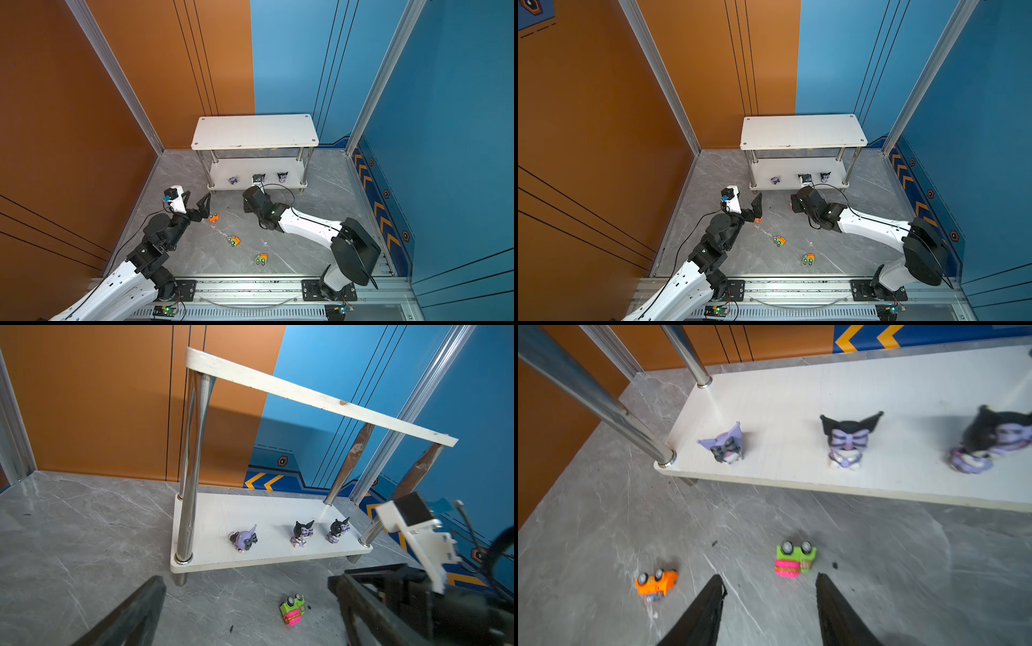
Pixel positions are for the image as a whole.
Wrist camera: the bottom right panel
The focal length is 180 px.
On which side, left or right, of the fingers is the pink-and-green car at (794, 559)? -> right
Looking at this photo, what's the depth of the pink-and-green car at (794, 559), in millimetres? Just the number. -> 210
